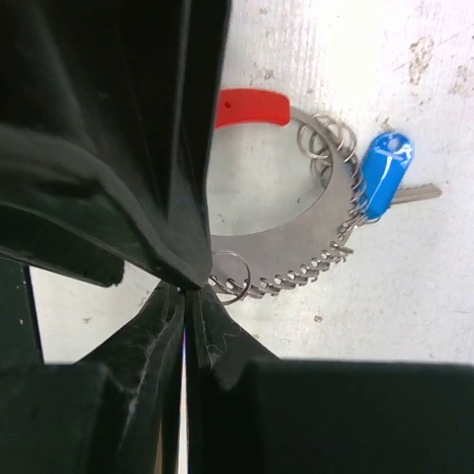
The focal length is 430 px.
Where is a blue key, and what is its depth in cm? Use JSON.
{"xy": [388, 157], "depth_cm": 22.4}
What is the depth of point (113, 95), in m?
0.075
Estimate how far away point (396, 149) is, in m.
0.224
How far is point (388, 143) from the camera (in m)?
0.225
